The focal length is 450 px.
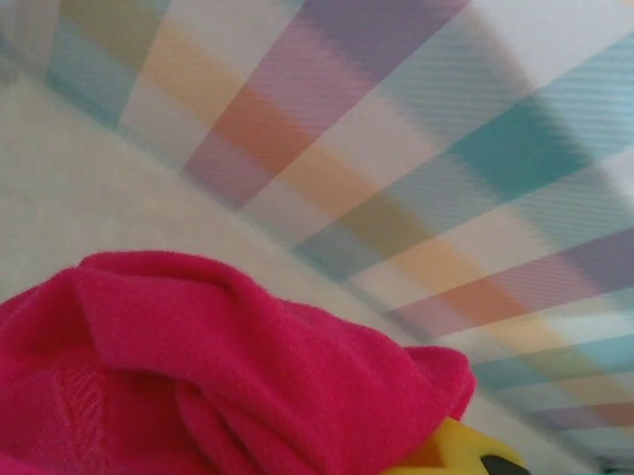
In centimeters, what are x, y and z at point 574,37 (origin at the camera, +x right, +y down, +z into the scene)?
(17.7, -13.8, 30.4)

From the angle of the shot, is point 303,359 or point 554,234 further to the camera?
point 554,234

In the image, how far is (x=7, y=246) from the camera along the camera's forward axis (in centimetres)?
41.0

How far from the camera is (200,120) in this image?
18.97 inches

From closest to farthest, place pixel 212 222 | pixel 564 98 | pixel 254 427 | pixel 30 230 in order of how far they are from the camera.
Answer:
pixel 254 427 < pixel 564 98 < pixel 30 230 < pixel 212 222

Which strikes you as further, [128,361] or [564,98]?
[564,98]

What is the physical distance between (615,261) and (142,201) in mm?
503

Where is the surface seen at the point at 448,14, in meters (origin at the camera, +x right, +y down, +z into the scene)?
(0.094, -0.160, 0.319)

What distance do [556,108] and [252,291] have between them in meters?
0.352

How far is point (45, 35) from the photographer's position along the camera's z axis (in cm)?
45.8

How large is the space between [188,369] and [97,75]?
502 mm

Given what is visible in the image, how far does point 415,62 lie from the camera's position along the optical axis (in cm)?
35.6

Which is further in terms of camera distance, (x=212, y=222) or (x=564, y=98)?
(x=212, y=222)

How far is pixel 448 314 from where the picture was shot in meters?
0.625

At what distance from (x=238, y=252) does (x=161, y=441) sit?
1.588 ft

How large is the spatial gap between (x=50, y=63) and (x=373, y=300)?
488 mm

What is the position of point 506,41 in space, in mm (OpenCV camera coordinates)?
(137, -141, 321)

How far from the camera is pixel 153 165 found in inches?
20.63

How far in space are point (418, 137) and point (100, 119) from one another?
0.353m

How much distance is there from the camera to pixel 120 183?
49.2cm

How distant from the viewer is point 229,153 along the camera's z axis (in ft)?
1.669

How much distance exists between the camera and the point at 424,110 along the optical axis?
388 millimetres

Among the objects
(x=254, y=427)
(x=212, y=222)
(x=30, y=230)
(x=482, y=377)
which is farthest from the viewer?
(x=482, y=377)
